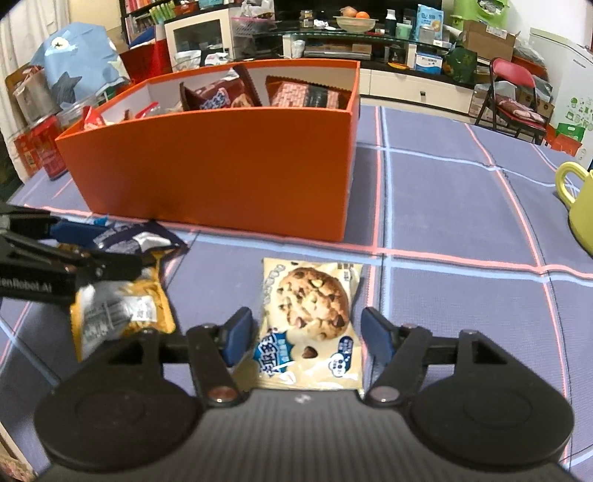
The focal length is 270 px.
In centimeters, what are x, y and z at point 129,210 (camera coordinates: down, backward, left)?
(-3.4, -22.7, 17.1)

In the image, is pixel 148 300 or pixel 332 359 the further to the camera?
pixel 148 300

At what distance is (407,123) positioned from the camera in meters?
0.362

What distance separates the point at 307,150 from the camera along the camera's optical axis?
0.152 meters

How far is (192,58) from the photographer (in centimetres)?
130.4

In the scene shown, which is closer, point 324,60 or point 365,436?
point 365,436

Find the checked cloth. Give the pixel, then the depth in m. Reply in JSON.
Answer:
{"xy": [444, 207], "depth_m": 0.234}

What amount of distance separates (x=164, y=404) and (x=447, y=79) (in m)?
1.568

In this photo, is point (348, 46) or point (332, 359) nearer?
point (332, 359)

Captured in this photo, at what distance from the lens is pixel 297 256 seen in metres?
0.199

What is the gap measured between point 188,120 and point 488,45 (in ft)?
5.489

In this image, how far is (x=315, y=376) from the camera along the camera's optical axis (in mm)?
120

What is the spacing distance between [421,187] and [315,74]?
163 mm

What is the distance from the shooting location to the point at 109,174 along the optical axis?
0.194 metres

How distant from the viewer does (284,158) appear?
6.23 inches

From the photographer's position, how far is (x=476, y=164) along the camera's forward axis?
11.50 inches

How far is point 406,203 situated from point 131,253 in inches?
9.10

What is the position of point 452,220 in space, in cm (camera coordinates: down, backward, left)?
(-2.3, -22.2, -13.1)
